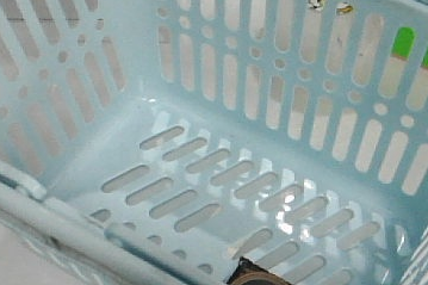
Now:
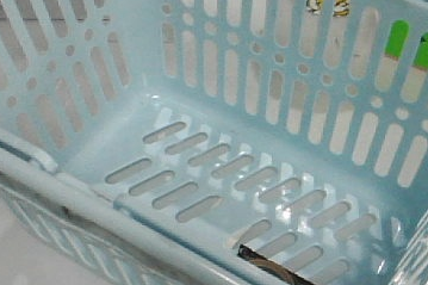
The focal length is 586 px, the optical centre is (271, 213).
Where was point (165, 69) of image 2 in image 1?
[162, 72]
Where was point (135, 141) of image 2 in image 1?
[132, 147]
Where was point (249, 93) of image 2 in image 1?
[249, 97]
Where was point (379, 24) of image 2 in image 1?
[383, 31]
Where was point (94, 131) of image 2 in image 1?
[90, 137]
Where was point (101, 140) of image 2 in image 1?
[98, 146]
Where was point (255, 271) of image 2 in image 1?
out of view
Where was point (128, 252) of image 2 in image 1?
[120, 284]
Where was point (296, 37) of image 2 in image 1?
[296, 42]
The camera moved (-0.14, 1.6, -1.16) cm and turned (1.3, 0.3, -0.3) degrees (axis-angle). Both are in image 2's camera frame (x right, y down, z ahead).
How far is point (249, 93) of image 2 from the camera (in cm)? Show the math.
Same point in image 1: (249, 97)
Lens distortion: small
Corrected for the turn = (249, 97) rotated by (-1.3, -0.3, 0.3) degrees = (247, 111)
Shift in y = 111 − 93 = 18 px
Pixels from centre = 111 − 213 = -102 px
Depth = (focal length × move down − pixels from centre × move ahead) / shift = (586 × 1.6 − (-102) × (-1.16)) / 18 = (937.6 − 118.32) / 18 = 819.28 / 18 = 45.5 cm
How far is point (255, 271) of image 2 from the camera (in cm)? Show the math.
Same point in image 1: out of view, so can't triangulate
Depth ≈ 21.7 cm
